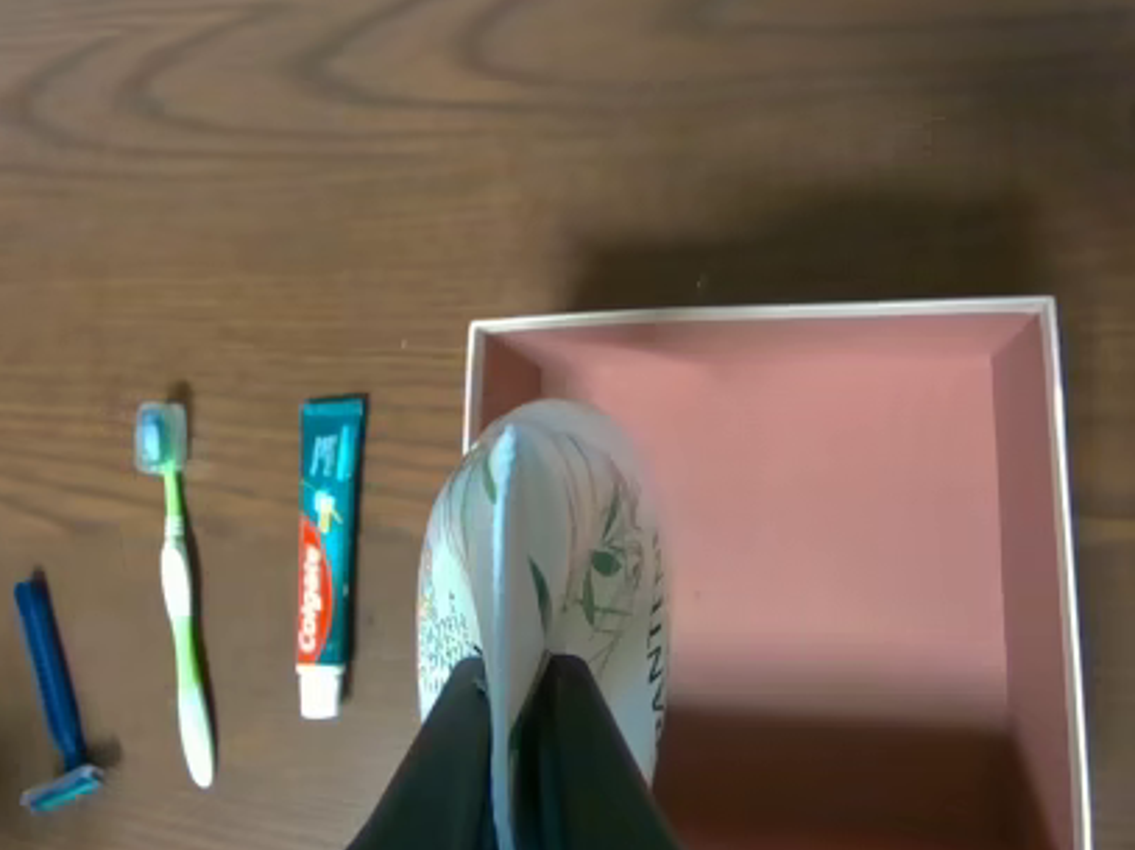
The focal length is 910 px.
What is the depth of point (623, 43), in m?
0.424
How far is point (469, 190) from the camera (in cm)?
43.7
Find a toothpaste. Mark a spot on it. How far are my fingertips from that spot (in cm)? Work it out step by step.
Where the fingertips would meet: pixel (511, 732), depth ≈ 9.5 cm
Toothpaste: pixel (333, 430), depth ≈ 43.1 cm
Ahead = object depth − fingertip depth = 43.1 − 9.5 = 33.6 cm
Right of the fingertips ≈ -8.5 cm
Down from the fingertips ≈ -2.0 cm
Total distance = √(ahead² + right² + down²) = √(33.6² + (-8.5)² + (-2.0)²) = 34.7 cm
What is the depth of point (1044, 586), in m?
0.284
